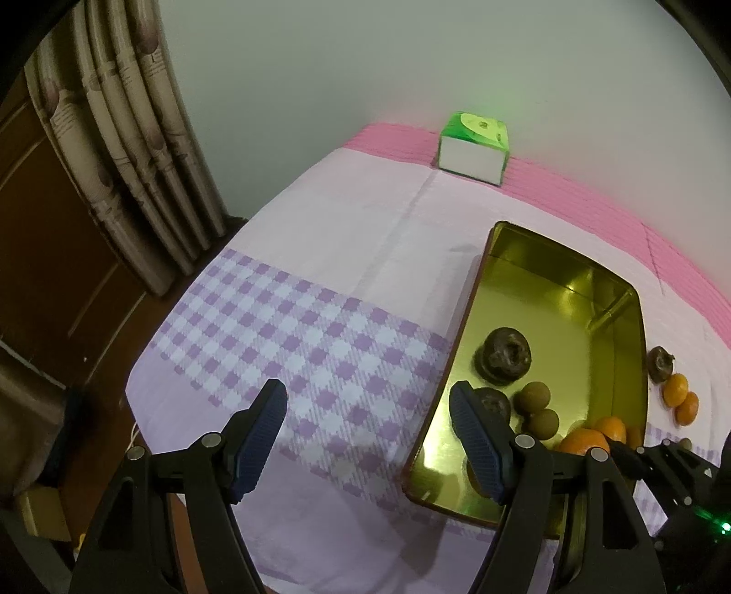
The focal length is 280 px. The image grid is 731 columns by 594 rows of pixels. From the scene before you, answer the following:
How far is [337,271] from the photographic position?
0.833 feet

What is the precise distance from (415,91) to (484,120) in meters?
0.136

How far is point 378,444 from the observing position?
17.5 cm

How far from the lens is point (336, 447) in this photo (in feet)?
0.572

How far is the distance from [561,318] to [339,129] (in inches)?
21.23

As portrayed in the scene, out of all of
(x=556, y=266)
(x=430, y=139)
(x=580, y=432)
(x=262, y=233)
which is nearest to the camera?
(x=580, y=432)

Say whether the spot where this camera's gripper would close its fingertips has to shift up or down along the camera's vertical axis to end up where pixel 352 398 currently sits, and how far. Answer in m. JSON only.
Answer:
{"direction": "down", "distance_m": 0.029}

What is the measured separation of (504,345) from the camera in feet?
0.605

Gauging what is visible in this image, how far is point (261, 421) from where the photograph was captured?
85 millimetres

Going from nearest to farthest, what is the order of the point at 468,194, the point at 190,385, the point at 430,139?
1. the point at 190,385
2. the point at 468,194
3. the point at 430,139

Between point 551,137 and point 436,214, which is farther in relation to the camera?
point 551,137

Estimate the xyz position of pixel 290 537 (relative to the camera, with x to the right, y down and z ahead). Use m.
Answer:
(-0.051, 0.155, 0.138)

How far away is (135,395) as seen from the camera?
0.189 m

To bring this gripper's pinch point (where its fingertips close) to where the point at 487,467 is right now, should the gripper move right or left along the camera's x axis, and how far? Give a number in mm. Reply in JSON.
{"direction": "right", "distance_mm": 38}

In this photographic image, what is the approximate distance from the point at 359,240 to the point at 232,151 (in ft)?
2.301

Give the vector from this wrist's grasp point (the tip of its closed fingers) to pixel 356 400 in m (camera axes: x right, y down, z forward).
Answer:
(-0.007, 0.030, 0.061)

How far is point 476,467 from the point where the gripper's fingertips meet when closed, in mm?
67

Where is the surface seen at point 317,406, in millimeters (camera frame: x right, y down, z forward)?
(-35, 70, 190)

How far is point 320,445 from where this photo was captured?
0.175m

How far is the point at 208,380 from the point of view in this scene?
200 millimetres

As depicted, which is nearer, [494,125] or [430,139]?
[494,125]

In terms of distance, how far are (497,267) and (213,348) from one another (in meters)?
0.274

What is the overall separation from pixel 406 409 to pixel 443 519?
85 millimetres

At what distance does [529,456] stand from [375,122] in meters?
0.567

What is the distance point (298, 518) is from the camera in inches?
5.78

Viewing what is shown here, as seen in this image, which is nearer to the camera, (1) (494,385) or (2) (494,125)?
(1) (494,385)

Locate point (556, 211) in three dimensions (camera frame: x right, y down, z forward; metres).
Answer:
(0.266, -0.137, 0.310)
